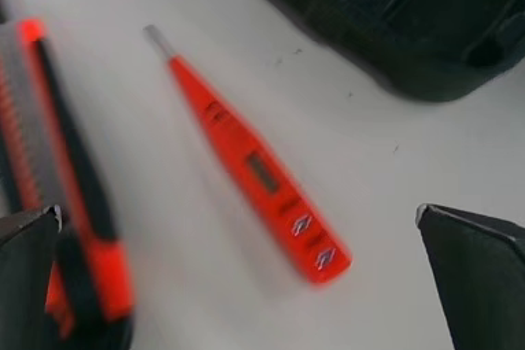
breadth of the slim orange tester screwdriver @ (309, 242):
1.6 cm
